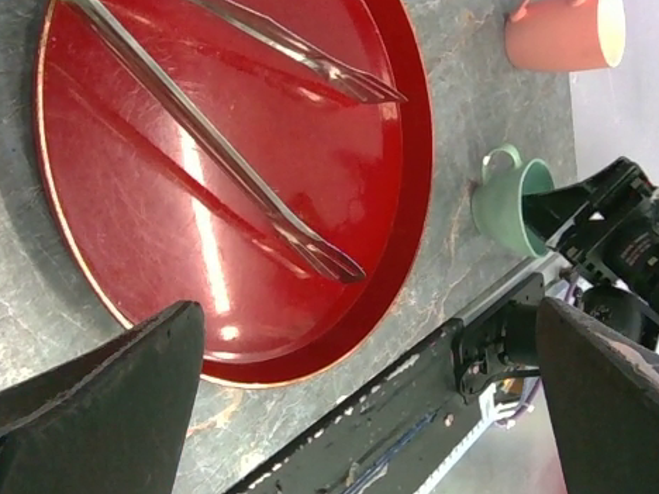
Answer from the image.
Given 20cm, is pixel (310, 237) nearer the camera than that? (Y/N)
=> N
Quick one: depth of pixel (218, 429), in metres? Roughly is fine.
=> Around 0.37m.
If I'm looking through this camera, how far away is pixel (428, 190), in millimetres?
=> The camera is 474mm from pixel (428, 190).
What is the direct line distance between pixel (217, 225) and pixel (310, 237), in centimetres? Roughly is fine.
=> Roughly 5cm.
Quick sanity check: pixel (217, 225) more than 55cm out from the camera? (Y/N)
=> N
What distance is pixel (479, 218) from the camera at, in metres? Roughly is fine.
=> 0.58m or so.
